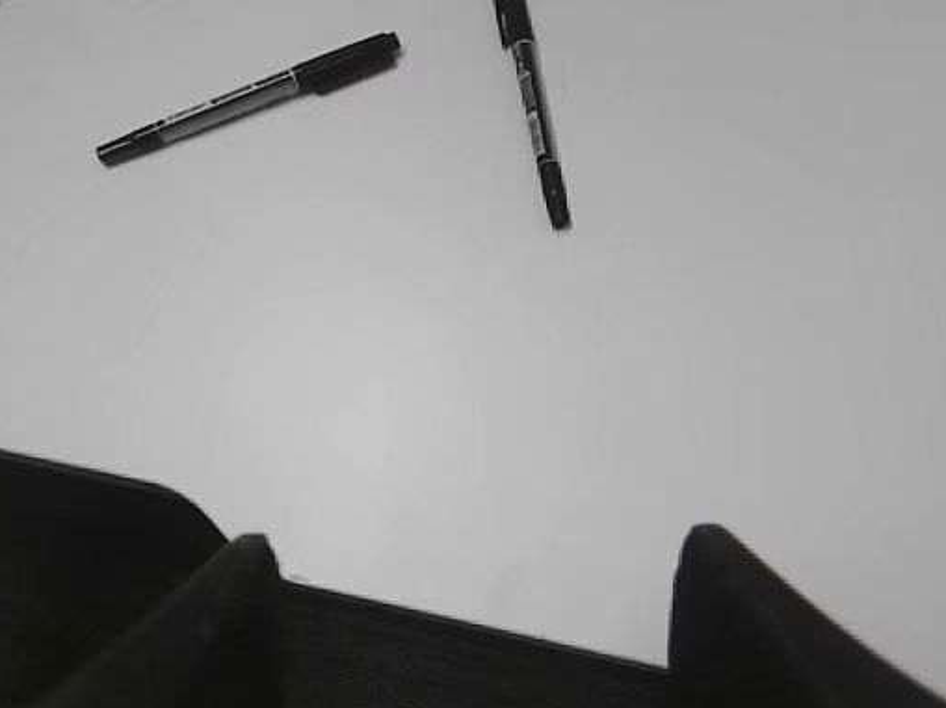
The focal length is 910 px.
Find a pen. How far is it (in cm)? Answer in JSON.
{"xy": [361, 60], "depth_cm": 39.7}
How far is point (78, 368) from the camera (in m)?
0.357
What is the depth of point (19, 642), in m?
1.034
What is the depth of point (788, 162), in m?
0.375
